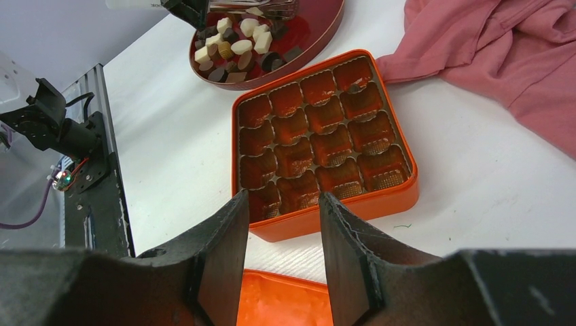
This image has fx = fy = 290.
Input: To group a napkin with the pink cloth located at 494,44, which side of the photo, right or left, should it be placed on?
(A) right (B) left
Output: A
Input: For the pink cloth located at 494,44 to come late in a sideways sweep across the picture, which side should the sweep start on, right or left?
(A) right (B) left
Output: B
